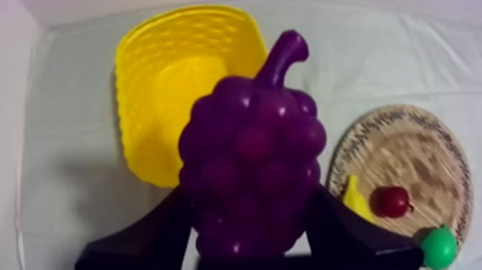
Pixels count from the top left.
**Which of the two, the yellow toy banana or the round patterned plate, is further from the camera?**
round patterned plate

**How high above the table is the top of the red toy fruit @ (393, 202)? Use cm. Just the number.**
4.6

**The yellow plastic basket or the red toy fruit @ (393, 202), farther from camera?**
yellow plastic basket

